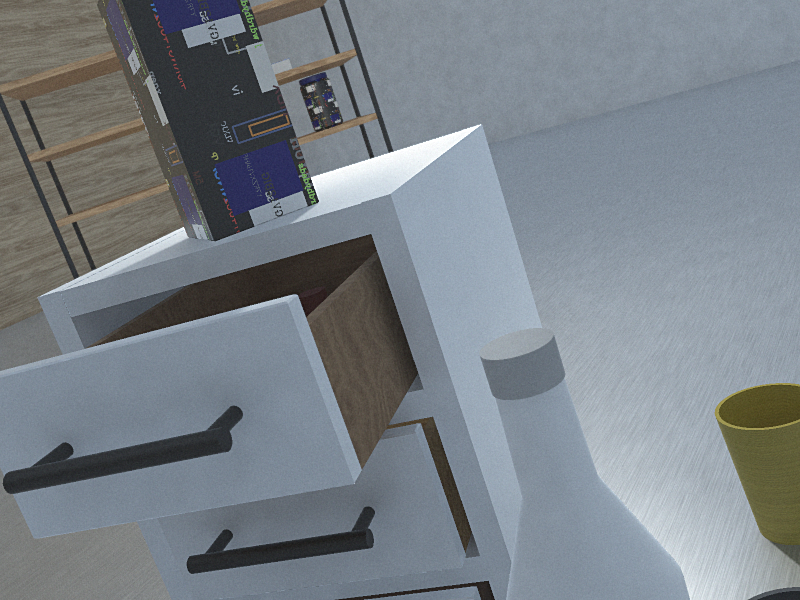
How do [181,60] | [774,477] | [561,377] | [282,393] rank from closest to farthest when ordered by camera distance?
[561,377], [282,393], [181,60], [774,477]

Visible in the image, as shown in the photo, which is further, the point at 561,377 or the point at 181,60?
the point at 181,60

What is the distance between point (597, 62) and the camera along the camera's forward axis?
3.953 m

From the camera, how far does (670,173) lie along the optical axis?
83.31 inches

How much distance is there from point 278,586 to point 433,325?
209mm

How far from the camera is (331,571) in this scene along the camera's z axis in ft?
1.727

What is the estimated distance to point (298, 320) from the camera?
0.374 metres

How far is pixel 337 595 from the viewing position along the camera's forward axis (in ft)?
1.793

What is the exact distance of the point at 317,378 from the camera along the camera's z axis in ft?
1.240

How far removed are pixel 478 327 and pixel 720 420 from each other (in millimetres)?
212

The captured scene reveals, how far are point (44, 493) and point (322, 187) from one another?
303 millimetres

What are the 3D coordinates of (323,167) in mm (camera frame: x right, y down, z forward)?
(-453, -785, 4975)

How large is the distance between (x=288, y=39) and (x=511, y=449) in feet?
15.557

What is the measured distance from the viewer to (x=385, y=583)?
0.534m

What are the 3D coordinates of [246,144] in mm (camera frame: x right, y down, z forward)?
(-94, -95, 513)

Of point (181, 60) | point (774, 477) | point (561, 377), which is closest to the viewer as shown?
point (561, 377)

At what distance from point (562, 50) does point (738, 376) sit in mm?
3368

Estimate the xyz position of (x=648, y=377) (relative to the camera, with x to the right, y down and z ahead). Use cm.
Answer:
(29.5, 9.2, 99.7)

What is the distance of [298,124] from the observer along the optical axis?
4.951m

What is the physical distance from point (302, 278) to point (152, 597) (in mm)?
404

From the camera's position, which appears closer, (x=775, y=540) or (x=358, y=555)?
(x=358, y=555)

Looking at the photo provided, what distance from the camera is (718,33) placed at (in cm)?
364.9

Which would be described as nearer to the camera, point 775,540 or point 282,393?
point 282,393
